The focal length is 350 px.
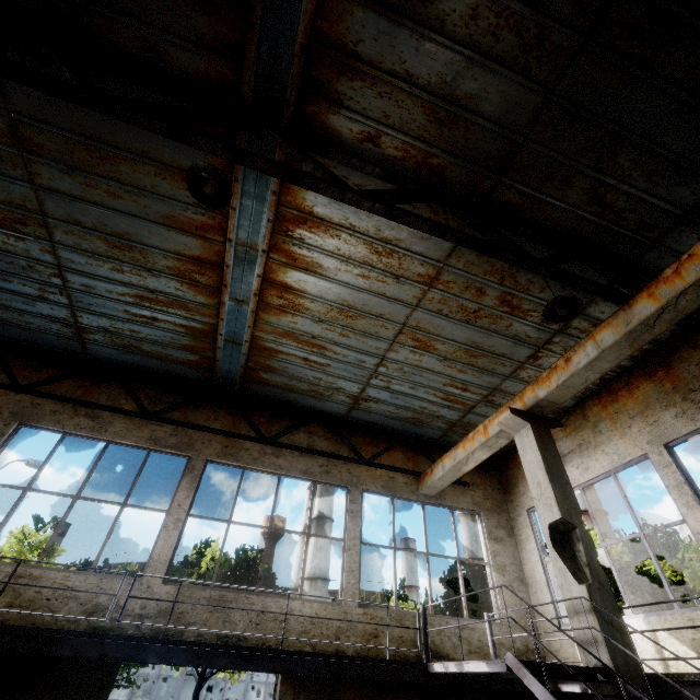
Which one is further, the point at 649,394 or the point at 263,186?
the point at 649,394

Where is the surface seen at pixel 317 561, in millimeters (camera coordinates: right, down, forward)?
(-3535, 23186, 38344)

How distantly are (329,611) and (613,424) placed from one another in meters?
7.66

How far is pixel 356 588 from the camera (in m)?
7.89

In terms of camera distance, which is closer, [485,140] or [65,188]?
[485,140]

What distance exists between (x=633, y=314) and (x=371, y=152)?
15.3ft

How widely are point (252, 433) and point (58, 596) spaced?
15.2 ft

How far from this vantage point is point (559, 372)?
6.30 metres

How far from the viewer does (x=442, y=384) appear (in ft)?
30.2

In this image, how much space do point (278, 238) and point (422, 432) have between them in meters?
7.37

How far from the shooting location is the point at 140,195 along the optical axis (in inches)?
238

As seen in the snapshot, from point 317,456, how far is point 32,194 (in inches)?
320

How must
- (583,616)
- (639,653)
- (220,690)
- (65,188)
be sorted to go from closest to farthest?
(583,616) → (65,188) → (639,653) → (220,690)

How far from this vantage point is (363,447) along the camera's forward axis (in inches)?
406

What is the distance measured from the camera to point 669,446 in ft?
23.1

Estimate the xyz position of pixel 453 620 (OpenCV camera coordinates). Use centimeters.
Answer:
(240, 628, 812)

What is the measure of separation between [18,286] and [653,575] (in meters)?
20.5

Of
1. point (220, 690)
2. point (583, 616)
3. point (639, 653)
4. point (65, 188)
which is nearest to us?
point (583, 616)

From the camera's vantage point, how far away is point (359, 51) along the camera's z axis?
4.54 m

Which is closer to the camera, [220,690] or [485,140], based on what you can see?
[485,140]

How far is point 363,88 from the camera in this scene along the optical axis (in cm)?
481

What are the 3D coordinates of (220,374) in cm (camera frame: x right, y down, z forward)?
(-356, 68, 961)

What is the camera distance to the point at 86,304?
791cm
